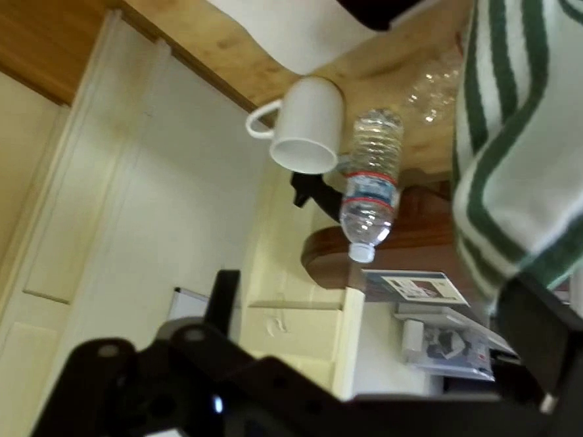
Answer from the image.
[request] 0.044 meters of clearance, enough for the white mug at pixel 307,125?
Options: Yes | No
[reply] No
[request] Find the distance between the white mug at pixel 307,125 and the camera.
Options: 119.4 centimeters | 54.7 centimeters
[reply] 54.7 centimeters
